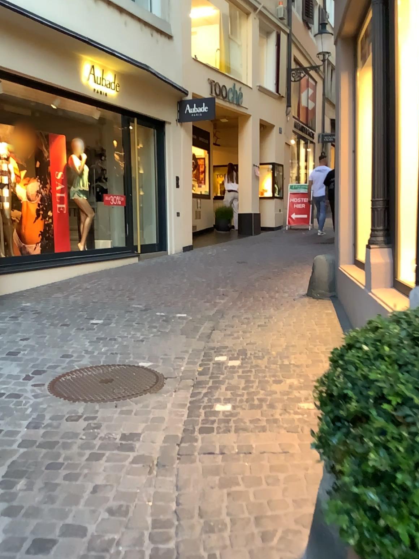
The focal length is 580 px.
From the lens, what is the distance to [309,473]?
2.48 meters

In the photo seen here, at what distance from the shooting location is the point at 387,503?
0.83 metres

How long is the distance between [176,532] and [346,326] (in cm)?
311

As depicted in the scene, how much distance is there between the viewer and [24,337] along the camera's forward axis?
15.3 ft

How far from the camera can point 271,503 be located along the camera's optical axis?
226 centimetres

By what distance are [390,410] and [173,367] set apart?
319cm

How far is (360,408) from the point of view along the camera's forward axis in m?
0.95

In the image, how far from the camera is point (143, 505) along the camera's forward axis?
227 centimetres

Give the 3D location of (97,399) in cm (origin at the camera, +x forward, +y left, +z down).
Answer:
(340, 66, 71)

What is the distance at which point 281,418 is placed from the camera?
307cm

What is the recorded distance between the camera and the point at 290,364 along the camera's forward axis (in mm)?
3965

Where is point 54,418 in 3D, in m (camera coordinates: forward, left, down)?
(3.11, 0.83, 0.75)

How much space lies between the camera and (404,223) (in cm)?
367

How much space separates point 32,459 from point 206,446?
801mm

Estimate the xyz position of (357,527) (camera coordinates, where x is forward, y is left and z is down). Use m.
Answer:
(0.88, -0.23, 0.38)
